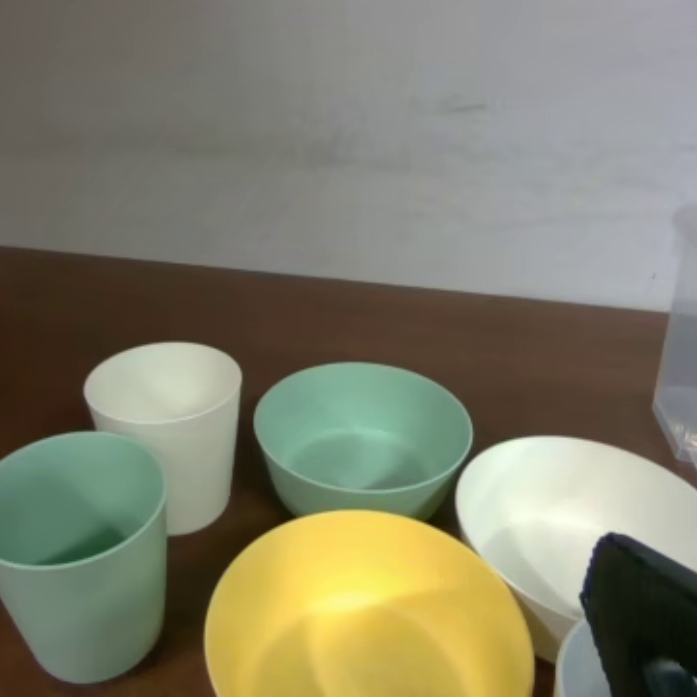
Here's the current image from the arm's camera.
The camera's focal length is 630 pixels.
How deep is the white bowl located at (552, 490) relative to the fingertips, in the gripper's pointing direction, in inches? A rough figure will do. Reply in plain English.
The forward offset of the white bowl located at (552, 490) from the gripper's fingertips along the tool axis is 8 in.
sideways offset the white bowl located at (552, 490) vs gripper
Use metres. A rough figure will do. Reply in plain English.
Lining my fingers up with the white bowl located at (552, 490) takes a sideways move of 0.14 m to the right.
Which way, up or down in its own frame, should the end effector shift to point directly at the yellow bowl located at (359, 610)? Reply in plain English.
For pointing at the yellow bowl located at (359, 610), the required vertical shift in the gripper's frame is down.
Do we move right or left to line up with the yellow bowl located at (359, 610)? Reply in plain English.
The yellow bowl located at (359, 610) lies to the gripper's right.
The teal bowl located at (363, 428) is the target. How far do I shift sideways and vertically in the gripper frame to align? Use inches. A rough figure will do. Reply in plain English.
The alignment correction needed for the teal bowl located at (363, 428) in the tool frame is 2 in to the right and 6 in down.
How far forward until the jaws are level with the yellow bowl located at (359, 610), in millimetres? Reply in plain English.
Along the gripper's pointing direction, the yellow bowl located at (359, 610) lies ahead of the fingertips by 135 mm.
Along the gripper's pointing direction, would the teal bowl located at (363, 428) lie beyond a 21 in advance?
no
